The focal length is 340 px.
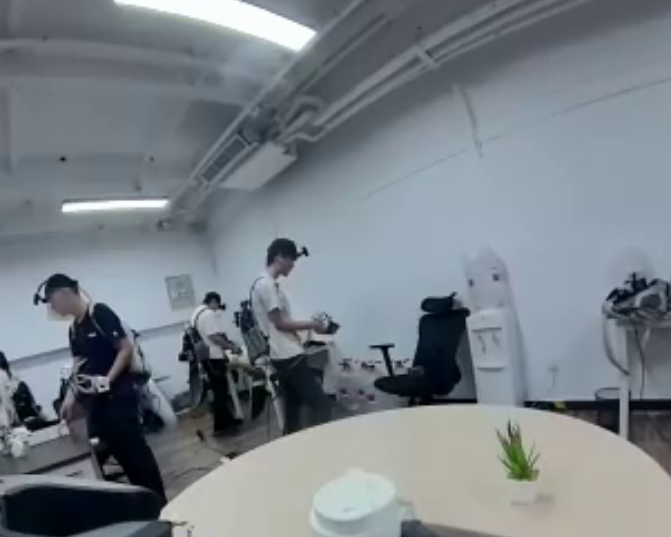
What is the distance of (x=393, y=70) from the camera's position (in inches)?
99.45

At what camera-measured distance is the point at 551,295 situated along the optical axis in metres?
2.378

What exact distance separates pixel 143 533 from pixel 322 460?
0.769m

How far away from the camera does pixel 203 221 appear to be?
5314mm

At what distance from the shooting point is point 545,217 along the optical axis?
241.2 centimetres

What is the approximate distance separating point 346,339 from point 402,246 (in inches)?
44.68

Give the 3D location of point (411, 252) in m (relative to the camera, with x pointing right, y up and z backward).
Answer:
(0.679, 0.149, -3.122)

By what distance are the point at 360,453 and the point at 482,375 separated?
2.070m

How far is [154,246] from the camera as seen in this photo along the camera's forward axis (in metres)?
4.522

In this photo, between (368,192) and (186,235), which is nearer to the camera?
(368,192)

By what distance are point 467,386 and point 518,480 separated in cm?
243.8

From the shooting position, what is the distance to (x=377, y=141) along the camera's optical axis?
3319 millimetres

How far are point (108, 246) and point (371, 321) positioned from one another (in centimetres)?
358.9

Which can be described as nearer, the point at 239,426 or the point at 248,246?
the point at 239,426

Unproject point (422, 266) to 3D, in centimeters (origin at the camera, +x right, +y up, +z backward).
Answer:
(76.7, 3.2, -305.3)

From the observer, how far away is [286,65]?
248.2 centimetres

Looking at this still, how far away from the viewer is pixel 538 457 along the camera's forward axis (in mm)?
541

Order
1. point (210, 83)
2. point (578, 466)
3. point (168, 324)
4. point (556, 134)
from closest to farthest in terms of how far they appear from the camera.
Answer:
point (578, 466) → point (556, 134) → point (210, 83) → point (168, 324)

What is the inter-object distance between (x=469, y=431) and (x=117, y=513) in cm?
78.7

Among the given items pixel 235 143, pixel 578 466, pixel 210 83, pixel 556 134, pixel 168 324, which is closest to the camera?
pixel 578 466

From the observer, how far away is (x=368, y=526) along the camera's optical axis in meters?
0.210

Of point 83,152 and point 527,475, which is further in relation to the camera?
point 83,152

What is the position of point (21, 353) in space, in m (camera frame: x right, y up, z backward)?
(-3.635, -0.779, -2.834)
